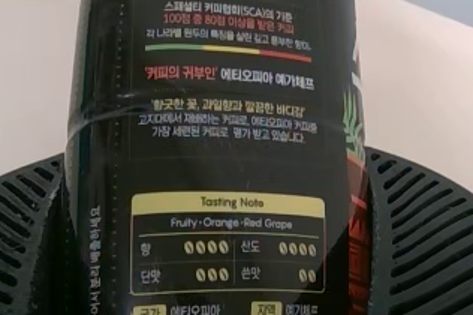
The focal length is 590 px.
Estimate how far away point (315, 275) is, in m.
0.093
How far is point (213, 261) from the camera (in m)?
0.089
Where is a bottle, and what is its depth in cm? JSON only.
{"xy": [214, 291], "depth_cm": 8.8}
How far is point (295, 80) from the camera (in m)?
0.100
